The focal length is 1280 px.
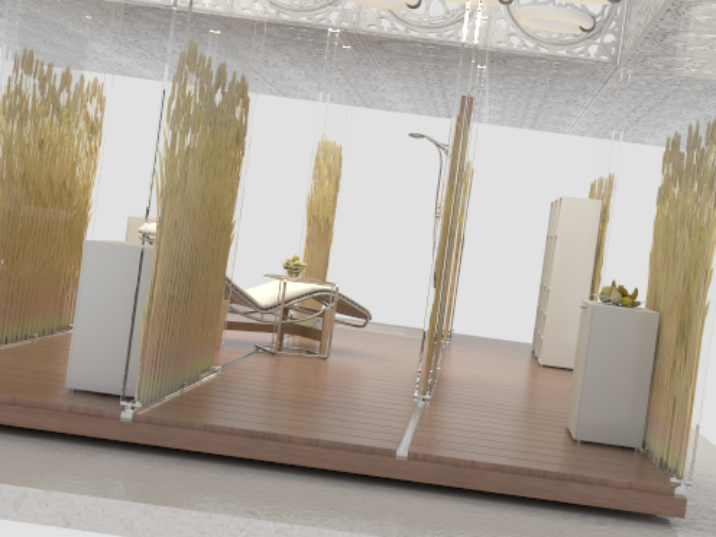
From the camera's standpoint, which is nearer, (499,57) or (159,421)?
(159,421)

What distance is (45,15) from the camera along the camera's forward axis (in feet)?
24.8

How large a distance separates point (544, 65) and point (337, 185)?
7.79 ft

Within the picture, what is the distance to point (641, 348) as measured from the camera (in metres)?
6.61

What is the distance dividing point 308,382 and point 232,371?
0.48m

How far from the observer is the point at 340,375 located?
836 centimetres

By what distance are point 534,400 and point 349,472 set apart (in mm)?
2667

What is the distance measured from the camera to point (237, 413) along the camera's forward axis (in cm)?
624

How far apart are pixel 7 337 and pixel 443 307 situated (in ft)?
8.50

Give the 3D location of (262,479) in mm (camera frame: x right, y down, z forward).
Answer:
(-406, 905, 5560)

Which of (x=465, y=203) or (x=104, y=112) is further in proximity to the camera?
(x=465, y=203)

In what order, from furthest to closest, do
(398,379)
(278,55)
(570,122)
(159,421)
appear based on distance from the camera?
(570,122) > (278,55) > (398,379) > (159,421)

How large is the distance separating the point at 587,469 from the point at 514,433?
35.5 inches

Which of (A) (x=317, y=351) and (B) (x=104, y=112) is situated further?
(A) (x=317, y=351)

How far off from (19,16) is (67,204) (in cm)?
146

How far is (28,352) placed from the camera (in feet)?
24.8

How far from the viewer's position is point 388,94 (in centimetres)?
1712

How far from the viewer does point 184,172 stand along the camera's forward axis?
612 cm

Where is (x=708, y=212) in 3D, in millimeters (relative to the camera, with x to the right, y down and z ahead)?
(1552, -249, 5595)

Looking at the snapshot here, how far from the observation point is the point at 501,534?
16.6ft

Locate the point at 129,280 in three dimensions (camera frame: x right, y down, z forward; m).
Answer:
(-1.09, 0.05, 6.23)

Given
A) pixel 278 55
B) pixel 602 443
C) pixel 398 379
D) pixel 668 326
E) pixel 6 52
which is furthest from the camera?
pixel 278 55

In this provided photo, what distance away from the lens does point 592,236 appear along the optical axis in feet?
35.6
